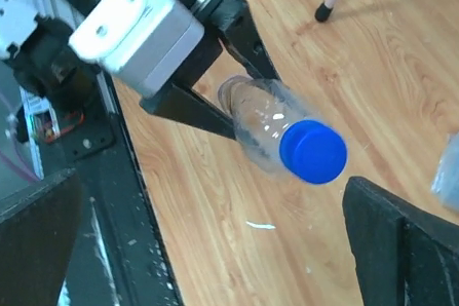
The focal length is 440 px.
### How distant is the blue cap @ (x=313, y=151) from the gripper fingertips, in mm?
81 mm.

